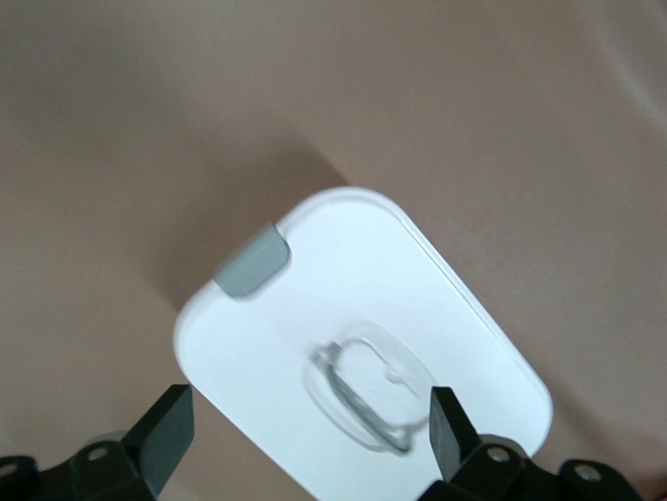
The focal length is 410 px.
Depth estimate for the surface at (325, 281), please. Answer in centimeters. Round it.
33
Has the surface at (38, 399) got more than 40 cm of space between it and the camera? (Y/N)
Y
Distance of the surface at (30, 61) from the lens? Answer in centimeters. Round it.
42
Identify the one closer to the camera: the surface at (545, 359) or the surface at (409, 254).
surface at (409, 254)
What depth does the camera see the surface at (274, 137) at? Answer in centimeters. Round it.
45
